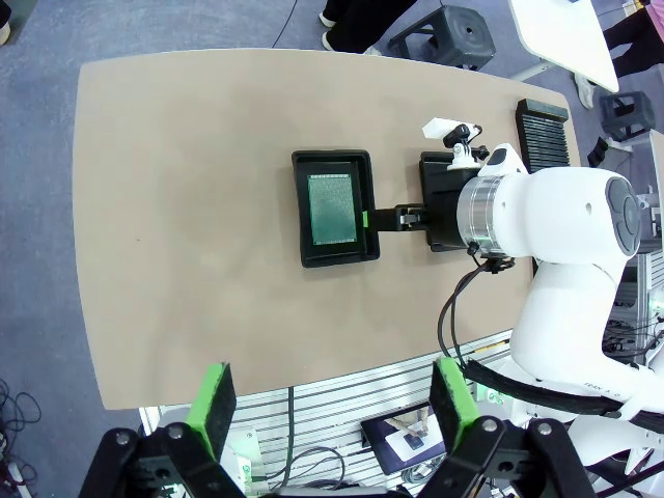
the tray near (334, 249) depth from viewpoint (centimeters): 64.0
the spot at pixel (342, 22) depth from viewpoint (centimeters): 130.4
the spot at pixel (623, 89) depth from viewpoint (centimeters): 243.3
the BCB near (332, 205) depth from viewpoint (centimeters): 63.9
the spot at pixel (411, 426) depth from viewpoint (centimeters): 79.9
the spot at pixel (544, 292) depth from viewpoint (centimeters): 33.3
